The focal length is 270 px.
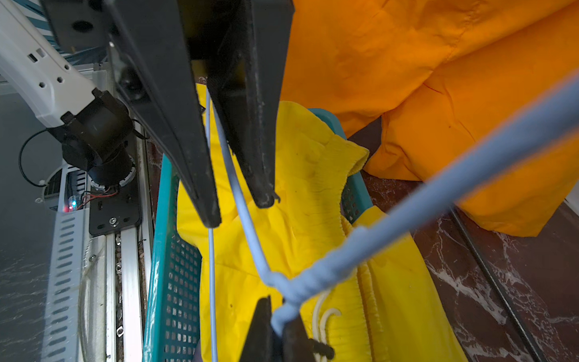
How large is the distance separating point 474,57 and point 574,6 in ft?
0.327

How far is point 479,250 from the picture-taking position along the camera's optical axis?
1.485ft

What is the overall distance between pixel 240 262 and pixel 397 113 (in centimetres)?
34.7

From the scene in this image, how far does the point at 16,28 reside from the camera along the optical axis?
0.840 feet

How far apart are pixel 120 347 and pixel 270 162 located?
35.6 cm

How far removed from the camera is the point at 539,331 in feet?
1.330

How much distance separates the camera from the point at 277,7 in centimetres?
10.0

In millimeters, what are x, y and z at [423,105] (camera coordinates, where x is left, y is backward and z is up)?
(-218, -447, 117)

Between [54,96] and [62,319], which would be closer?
[54,96]

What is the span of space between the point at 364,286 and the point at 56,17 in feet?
0.938

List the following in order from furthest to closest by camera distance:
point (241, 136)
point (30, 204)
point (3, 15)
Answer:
point (30, 204) → point (3, 15) → point (241, 136)

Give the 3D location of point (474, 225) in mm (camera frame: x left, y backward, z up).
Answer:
(-309, -480, -67)

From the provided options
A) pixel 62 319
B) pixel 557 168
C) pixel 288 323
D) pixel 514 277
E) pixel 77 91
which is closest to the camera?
pixel 288 323

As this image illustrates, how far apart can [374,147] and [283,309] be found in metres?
0.515

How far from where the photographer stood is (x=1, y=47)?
252mm

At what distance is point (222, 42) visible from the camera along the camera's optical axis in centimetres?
12.2

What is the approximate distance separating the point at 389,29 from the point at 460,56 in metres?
0.108

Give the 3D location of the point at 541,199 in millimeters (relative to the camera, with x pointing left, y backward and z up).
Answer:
(-343, -392, -21)

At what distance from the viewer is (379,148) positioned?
0.514 meters

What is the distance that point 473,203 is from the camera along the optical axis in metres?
0.437

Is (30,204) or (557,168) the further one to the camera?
(30,204)

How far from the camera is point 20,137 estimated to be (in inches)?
17.87

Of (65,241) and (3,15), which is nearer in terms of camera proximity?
(3,15)
